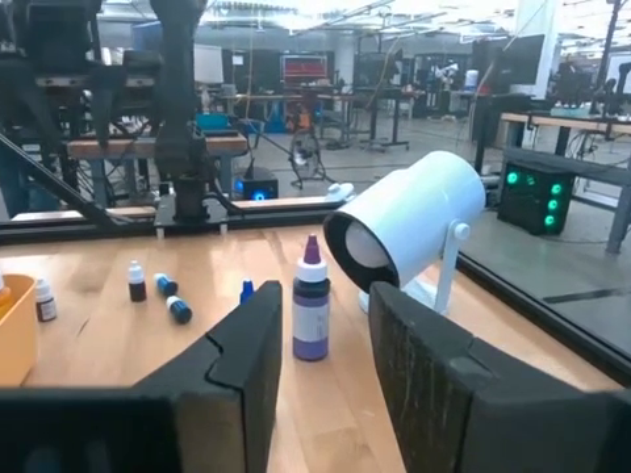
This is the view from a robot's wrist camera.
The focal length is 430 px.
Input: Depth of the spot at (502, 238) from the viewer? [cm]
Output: Approx. 279.2 centimetres
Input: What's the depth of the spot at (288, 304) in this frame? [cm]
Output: Approx. 49.3 centimetres
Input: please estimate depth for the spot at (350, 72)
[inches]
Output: Approx. 161.0 inches
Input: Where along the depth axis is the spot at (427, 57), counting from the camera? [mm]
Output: Approx. 4118 millimetres
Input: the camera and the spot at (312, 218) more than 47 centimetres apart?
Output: Yes
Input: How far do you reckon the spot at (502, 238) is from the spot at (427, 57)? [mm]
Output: Approx. 2179 millimetres
